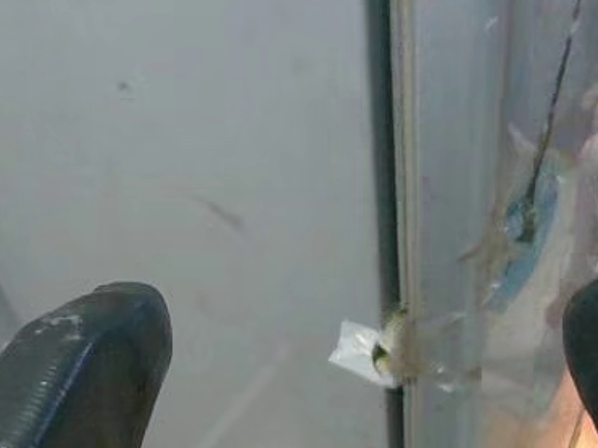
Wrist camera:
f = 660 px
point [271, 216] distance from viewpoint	0.320 m
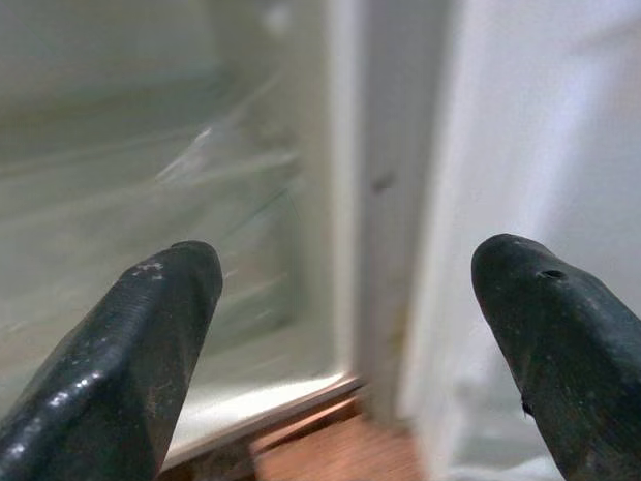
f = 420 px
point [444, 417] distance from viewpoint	0.255 m
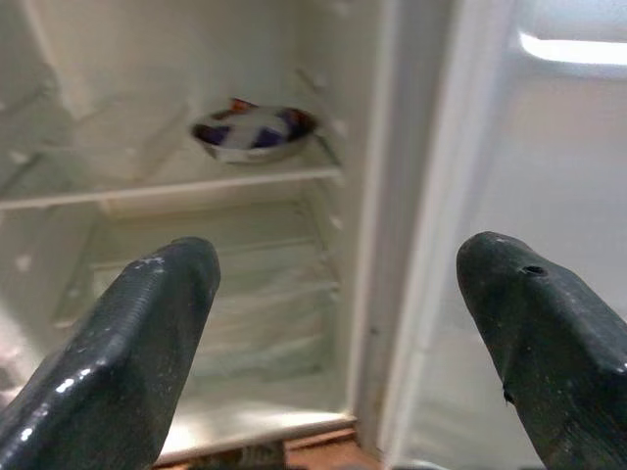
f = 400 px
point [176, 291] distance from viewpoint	0.075 m
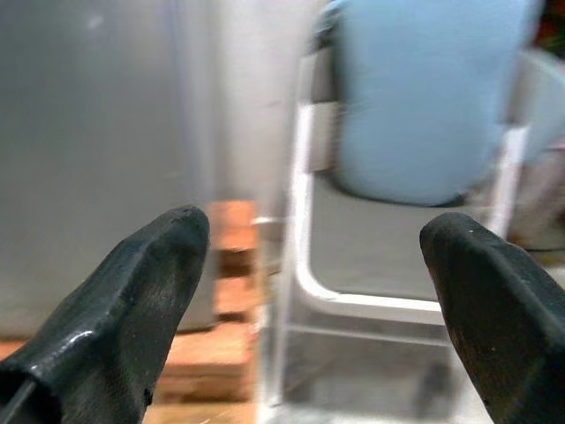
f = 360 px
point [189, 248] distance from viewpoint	0.090 m
